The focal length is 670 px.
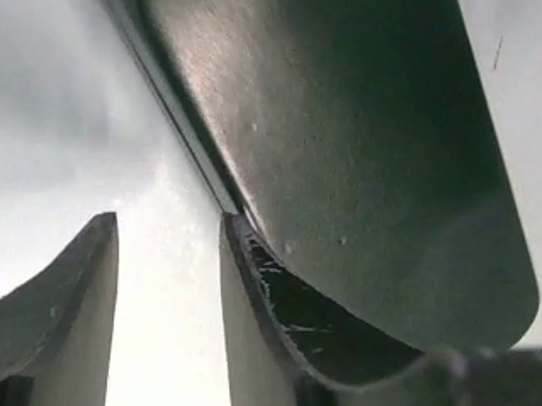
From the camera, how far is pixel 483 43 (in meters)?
0.20

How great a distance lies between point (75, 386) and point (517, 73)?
0.576ft

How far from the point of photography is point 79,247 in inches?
4.61

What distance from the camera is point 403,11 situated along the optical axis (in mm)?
150

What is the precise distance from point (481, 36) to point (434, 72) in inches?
1.98

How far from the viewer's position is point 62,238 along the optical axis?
164mm

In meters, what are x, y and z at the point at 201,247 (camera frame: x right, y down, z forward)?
(-0.020, 0.012, 0.185)

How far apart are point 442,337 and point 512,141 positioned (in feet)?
0.23

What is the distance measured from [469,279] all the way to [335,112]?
2.82 inches

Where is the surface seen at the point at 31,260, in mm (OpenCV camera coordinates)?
(-60, 15, 162)

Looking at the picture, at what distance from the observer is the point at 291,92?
14.5 cm

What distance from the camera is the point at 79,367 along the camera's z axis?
0.280 ft

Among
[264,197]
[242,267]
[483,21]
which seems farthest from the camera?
[483,21]

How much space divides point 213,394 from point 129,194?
0.247ft

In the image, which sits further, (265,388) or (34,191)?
(34,191)

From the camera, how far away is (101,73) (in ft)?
0.50

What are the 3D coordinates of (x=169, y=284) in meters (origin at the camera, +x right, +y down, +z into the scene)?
(-0.029, 0.022, 0.185)

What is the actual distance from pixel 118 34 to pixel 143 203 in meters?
0.04

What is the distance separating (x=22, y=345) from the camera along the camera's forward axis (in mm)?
76

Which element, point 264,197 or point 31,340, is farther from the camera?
point 264,197

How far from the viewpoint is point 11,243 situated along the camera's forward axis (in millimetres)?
158

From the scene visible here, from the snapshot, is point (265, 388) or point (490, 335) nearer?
point (265, 388)

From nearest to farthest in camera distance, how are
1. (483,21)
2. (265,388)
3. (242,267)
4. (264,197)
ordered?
1. (265,388)
2. (242,267)
3. (264,197)
4. (483,21)
